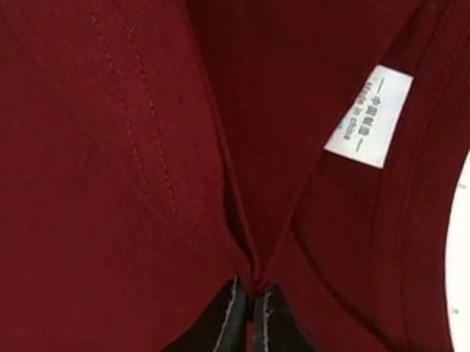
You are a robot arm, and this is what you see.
Question: From the image, estimate how long the neck label really is. Answer in centimetres.
Answer: 3.1

Question: How broad is the neck label in centimetres?
Answer: 1.5

